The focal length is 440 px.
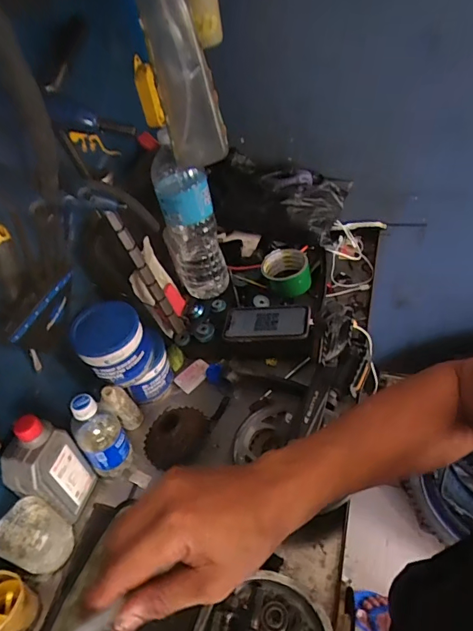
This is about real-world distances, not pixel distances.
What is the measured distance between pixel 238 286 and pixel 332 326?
10.49 inches

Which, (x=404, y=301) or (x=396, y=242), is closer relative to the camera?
(x=396, y=242)

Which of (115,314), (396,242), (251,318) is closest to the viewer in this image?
(115,314)

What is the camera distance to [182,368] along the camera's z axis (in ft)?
2.668

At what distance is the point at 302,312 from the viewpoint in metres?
0.773

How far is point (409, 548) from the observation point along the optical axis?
4.329 ft

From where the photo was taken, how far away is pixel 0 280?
1.676ft

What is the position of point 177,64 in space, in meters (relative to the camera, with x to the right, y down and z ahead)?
(-0.055, -0.236, 0.412)

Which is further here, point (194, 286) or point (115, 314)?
point (194, 286)

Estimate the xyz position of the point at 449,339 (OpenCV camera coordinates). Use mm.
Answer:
(592, 66, 1215)

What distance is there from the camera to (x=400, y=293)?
3.581 feet

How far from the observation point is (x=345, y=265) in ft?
3.030

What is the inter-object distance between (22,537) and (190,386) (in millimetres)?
329

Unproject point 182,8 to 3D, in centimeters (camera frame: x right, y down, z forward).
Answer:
(-4.7, -26.6, 37.9)

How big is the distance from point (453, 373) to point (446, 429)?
5.0 centimetres

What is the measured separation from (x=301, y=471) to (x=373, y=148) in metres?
0.628

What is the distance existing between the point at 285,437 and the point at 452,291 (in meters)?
0.658

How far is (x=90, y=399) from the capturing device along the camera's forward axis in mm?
586

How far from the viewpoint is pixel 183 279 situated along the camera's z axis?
838 mm

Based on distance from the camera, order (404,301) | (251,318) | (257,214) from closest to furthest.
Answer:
1. (251,318)
2. (257,214)
3. (404,301)

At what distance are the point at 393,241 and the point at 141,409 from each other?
65.0 cm

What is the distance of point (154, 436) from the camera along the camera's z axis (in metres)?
0.682

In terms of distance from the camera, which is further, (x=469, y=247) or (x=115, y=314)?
(x=469, y=247)
